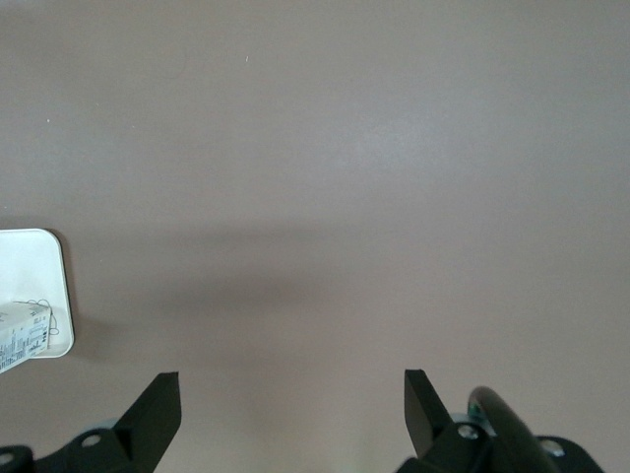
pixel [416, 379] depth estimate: 137 mm
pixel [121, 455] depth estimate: 95 mm
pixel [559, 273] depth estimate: 591 mm
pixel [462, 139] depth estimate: 564 mm
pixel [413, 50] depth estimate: 546 mm
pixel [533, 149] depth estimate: 562 mm
